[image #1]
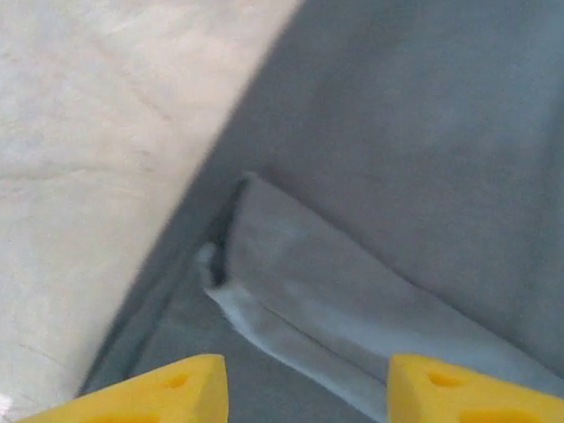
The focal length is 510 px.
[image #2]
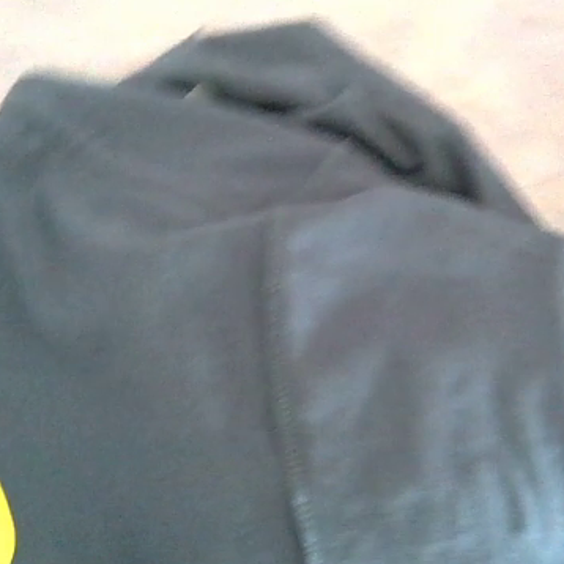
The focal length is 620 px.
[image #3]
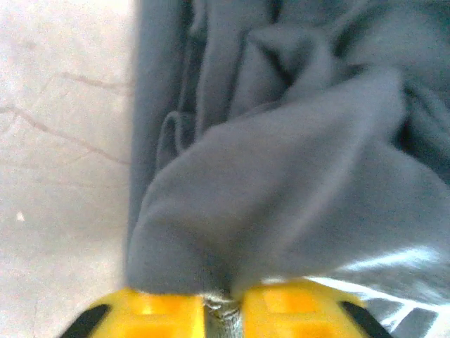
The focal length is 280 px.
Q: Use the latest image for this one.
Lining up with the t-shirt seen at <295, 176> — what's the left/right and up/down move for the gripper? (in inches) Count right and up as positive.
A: 0.7, 1.5
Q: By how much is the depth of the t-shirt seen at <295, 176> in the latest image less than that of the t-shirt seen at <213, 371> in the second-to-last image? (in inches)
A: 4.8
